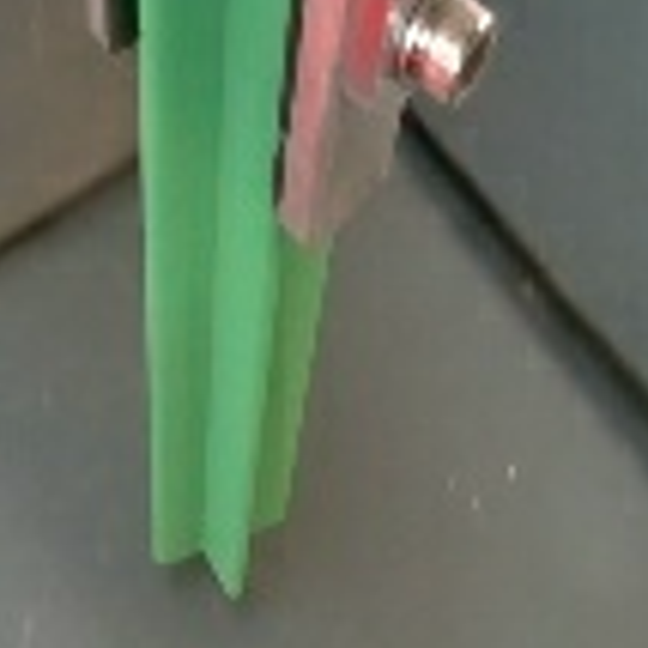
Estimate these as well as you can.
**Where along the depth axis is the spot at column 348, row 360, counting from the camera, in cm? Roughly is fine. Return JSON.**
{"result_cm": 29}

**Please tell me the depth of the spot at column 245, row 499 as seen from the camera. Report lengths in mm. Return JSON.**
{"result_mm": 202}

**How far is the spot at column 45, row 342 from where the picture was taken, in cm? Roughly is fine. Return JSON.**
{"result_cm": 28}

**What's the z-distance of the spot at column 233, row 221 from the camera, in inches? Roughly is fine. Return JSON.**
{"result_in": 6}

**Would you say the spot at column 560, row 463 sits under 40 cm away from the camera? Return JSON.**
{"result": true}

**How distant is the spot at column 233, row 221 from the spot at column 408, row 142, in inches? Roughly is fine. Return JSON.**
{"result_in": 8}

